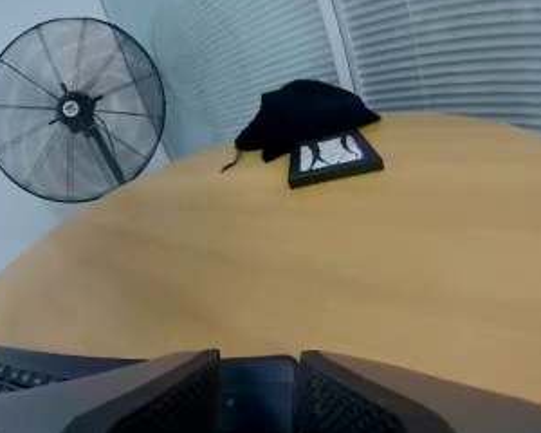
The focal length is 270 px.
**Where along the depth axis is point (226, 291), counting from the camera? No need to be exact. Tell me briefly.**
The camera sees point (226, 291) at a depth of 20 cm.

**Does point (253, 193) fall at a range of less than 83 cm from the camera? (Y/N)**
Y.

**how far is point (251, 282) from point (424, 170) in real life
No need to be exact. Use a full sentence.**
The actual distance between point (424, 170) and point (251, 282) is close to 21 cm.

**What's the depth of point (424, 170) in this frame? No need to be exact. Use a full sentence.**
From the viewpoint of this photo, point (424, 170) is 26 cm away.

**ok so point (413, 119) and point (49, 318), which one is further away from the camera in this shot
Use a full sentence.**
Measured from the camera, the farther of point (413, 119) and point (49, 318) is point (413, 119).

**Estimate the distance from the camera to point (251, 282). No need to be exact. Use a full sentence.**
The estimated depth of point (251, 282) from the camera is 20 cm.

**Is point (85, 211) less than 100 cm from the camera? (Y/N)**
Y.

